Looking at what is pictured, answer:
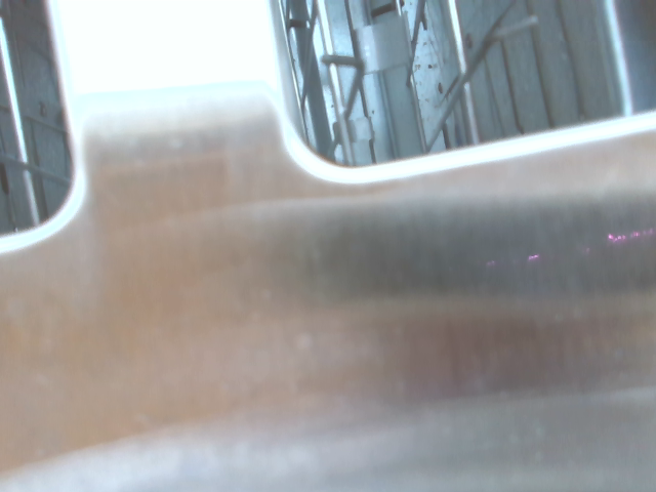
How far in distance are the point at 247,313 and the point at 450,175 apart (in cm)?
2.2

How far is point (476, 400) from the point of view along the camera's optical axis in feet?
0.18

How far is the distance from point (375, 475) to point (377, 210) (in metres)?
0.02

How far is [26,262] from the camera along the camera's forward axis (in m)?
0.05

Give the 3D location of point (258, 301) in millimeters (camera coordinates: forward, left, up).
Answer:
(55, 6, -5)

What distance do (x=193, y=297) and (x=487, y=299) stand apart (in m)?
0.03

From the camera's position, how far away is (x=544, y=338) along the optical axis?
0.06 metres

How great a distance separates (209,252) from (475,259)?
0.02 m

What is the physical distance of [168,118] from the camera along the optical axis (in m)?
0.05

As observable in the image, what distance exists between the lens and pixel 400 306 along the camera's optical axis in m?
0.06

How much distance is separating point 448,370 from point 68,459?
0.113 ft

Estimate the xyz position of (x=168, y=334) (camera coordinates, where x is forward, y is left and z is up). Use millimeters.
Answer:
(55, 14, -8)

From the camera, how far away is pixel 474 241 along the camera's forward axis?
0.06 metres

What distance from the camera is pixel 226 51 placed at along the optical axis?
55 millimetres

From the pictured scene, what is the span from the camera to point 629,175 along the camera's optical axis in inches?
2.17

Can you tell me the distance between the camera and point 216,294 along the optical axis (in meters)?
0.06

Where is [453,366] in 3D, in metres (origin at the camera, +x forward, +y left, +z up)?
(0.055, -0.011, -0.011)
